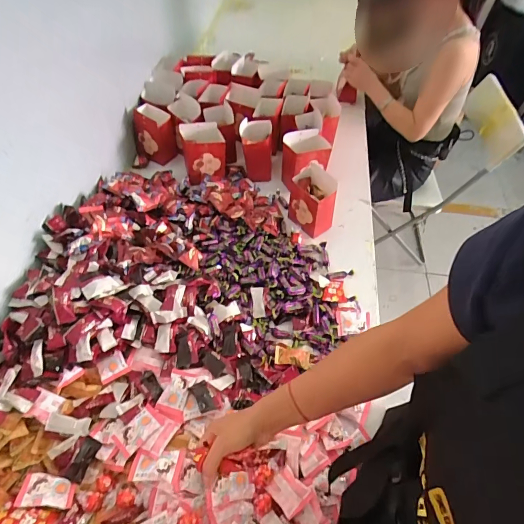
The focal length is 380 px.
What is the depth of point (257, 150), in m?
1.018
